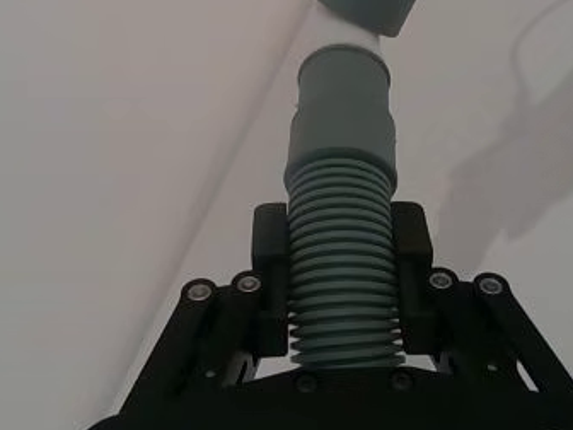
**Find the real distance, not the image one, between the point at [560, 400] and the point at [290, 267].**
2.6 in

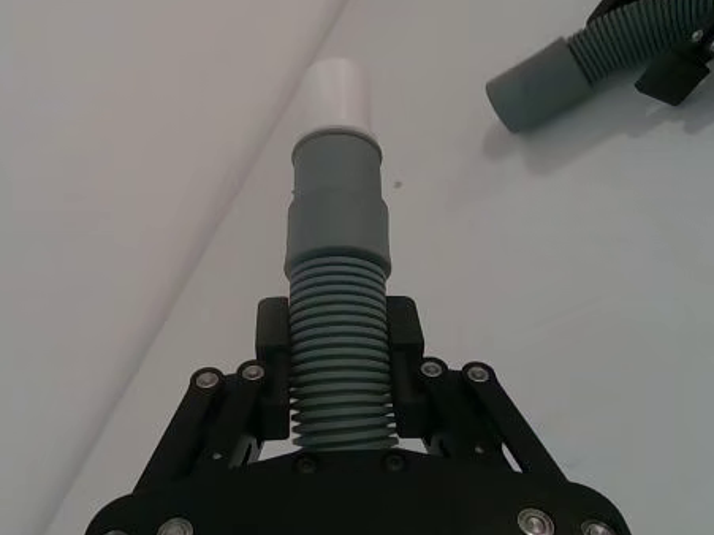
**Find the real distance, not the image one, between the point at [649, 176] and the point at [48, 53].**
17.8 in

